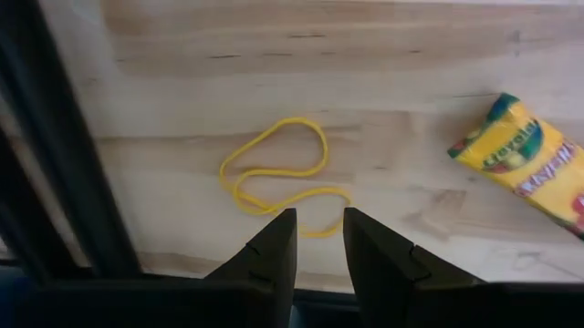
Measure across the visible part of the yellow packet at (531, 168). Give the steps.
Real size ≈ 3.2 cm
Endpoints: (516, 193), (557, 129)
Size in the image = √((557 - 516)² + (193 - 129)²) = 76 px
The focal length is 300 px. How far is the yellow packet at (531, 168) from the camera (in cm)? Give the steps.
Depth = focal length · real size / size in the image = 300 · 3.2 / 76 = 12.6 cm
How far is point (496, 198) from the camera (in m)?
0.161
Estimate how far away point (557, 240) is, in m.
0.172
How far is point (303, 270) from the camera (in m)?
0.211
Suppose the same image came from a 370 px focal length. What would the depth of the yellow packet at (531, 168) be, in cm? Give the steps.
Depth = focal length · real size / size in the image = 370 · 3.2 / 76 = 15.6 cm
